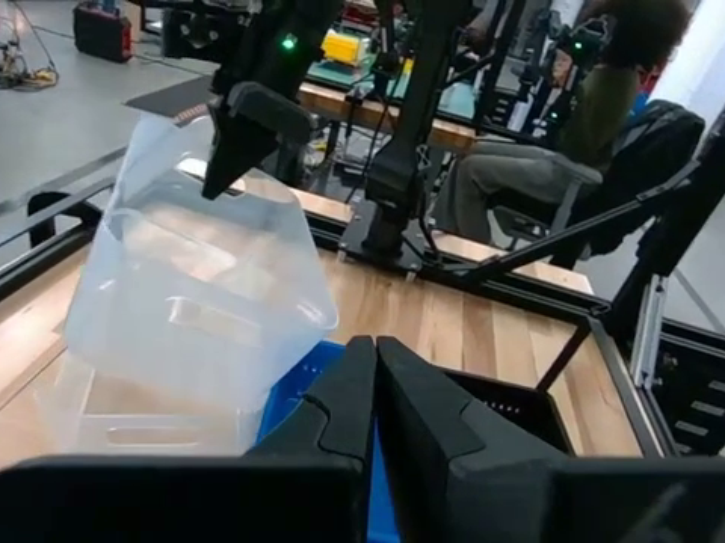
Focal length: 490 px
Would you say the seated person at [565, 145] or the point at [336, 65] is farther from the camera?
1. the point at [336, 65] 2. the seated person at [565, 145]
1
